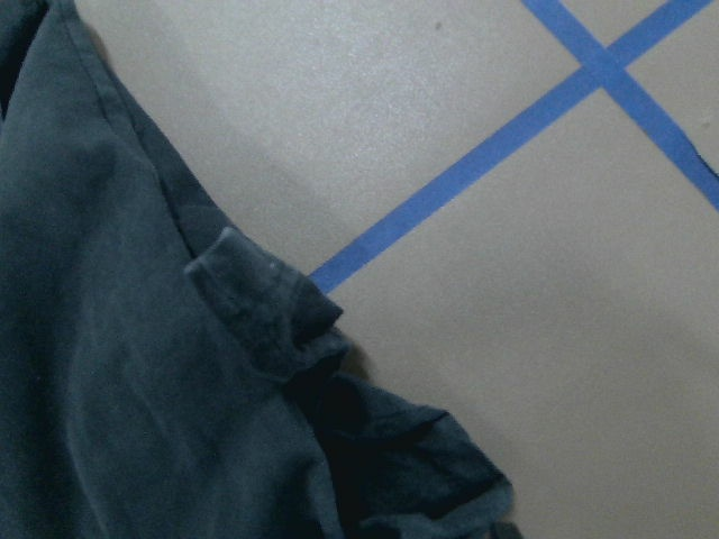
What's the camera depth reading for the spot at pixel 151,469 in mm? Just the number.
166
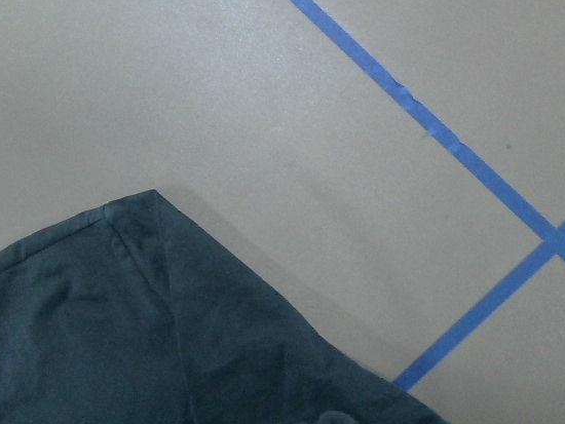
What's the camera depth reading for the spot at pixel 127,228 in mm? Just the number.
314
